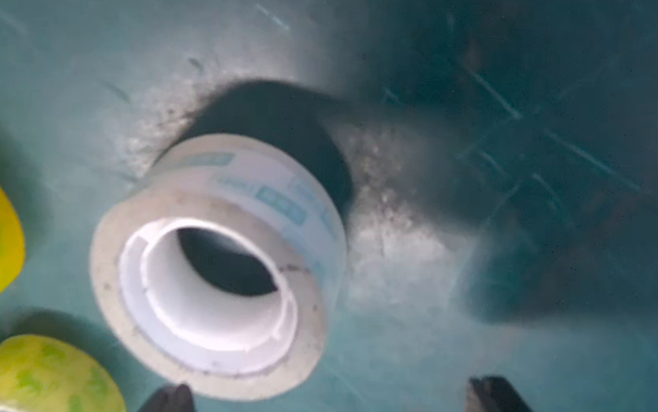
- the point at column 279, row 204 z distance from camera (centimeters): 9.0
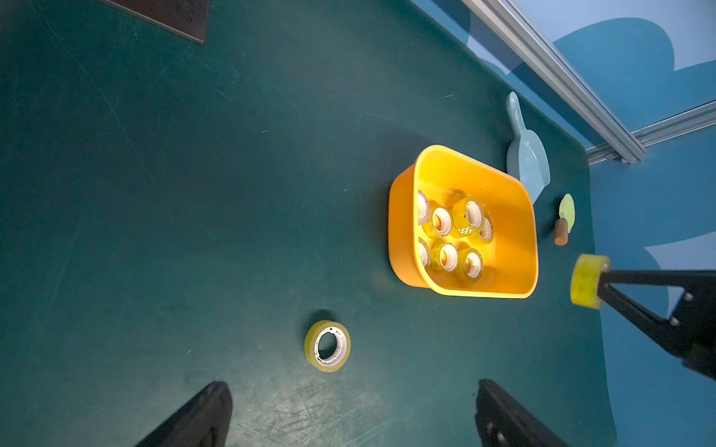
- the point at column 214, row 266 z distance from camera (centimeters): 22.2
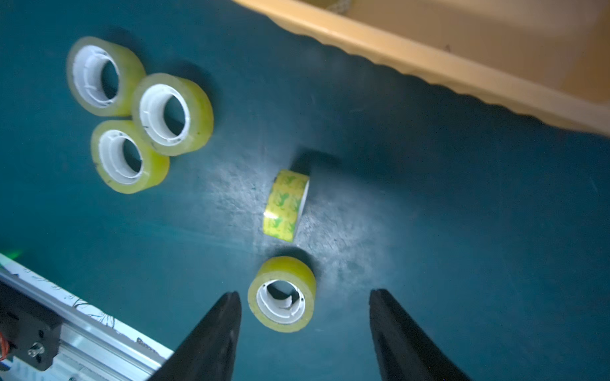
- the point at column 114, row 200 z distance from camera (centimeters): 18.1
